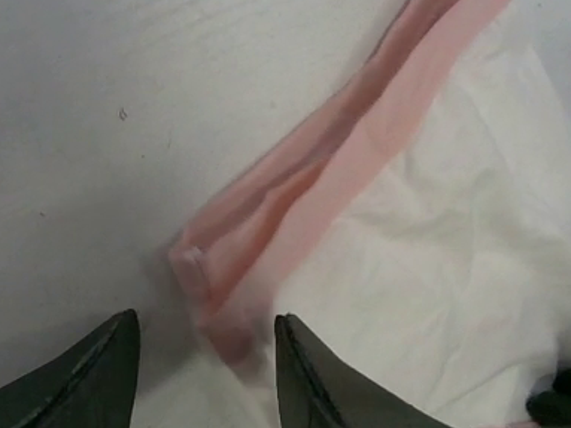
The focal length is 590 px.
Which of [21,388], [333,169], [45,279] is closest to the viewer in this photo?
[21,388]

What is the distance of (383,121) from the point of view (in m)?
0.19

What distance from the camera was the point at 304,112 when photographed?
172 mm

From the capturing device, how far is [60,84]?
0.13 meters

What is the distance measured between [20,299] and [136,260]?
0.098 ft

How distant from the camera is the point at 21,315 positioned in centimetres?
13.2

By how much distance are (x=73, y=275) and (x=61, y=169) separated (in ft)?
0.08

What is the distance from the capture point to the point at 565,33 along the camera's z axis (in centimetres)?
24.0

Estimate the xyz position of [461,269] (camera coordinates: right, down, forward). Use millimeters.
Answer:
(65, 21, 223)

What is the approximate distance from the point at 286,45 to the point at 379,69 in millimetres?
35

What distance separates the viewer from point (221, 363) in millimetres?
167

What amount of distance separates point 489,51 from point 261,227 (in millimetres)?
109

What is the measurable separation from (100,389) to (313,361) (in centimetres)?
3.9

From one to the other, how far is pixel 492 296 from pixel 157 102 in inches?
6.12

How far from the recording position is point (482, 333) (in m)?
0.23

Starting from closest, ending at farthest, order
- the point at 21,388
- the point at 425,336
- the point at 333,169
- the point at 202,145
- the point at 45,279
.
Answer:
the point at 21,388 → the point at 45,279 → the point at 202,145 → the point at 333,169 → the point at 425,336

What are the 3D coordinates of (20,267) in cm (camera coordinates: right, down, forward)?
(-6.2, 1.2, 13.0)

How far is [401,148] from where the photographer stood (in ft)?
0.65

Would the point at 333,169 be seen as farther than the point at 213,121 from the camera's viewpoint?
Yes

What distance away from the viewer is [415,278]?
0.688 feet

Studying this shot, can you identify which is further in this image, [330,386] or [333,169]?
[333,169]

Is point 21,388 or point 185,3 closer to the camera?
point 21,388

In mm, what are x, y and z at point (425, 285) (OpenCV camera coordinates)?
(50, 26, 214)
